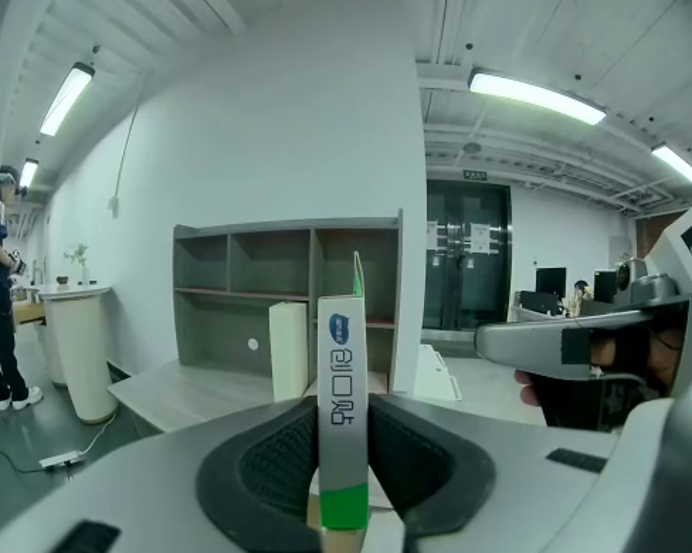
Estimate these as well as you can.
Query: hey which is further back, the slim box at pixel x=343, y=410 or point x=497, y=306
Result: point x=497, y=306
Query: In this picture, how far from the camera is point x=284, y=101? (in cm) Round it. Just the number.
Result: 75
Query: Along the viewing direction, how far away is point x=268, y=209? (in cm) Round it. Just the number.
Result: 77
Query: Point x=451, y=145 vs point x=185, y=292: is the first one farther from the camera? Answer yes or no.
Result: yes
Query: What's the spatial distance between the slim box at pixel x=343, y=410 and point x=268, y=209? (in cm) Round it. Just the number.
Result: 80
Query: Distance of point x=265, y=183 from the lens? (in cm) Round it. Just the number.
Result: 77
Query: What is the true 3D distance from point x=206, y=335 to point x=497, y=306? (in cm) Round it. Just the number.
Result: 417
